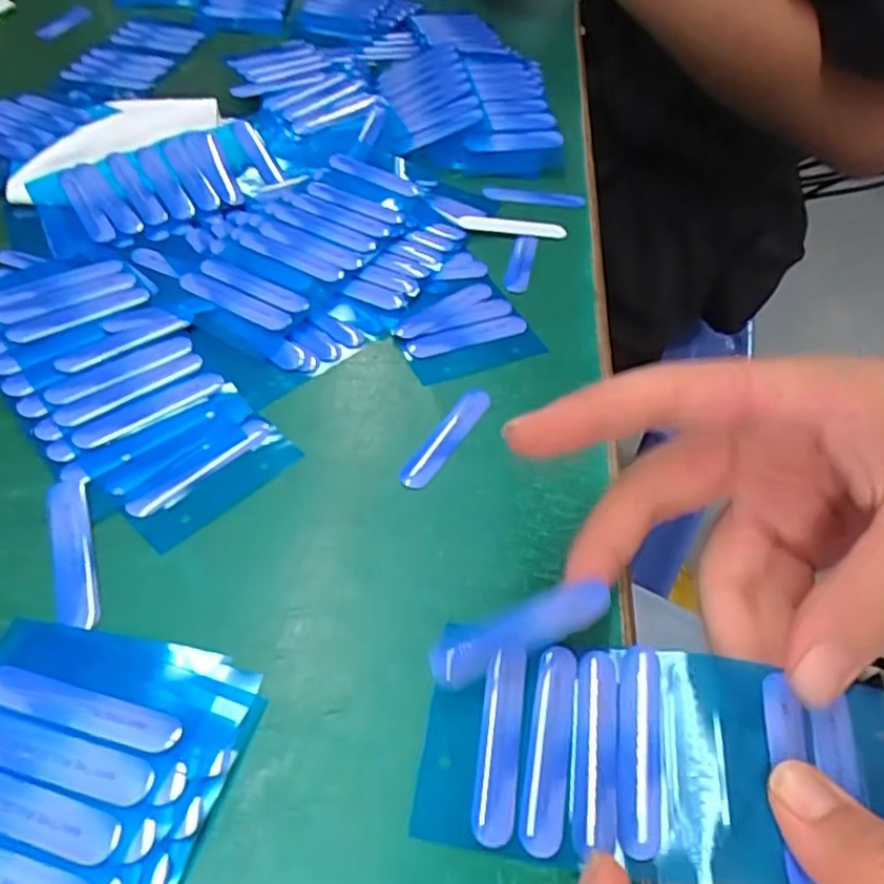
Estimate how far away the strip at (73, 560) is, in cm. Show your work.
Edges: (63, 474), (79, 628)
Real span ≈ 4.4 cm
Apparent span = sqrt((79 - 63)^2 + (628 - 474)^2) = 155 px
Focal length ≈ 700 px
Distance from the camera = focal length * real span / apparent span = 700 * 4.4 / 155 = 19.9 cm
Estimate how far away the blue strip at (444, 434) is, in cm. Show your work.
Edges: (484, 391), (405, 487)
Real span ≈ 4.3 cm
Apparent span = sqrt((484 - 405)^2 + (487 - 391)^2) = 124 px
Distance from the camera = focal length * real span / apparent span = 700 * 4.3 / 124 = 24.3 cm
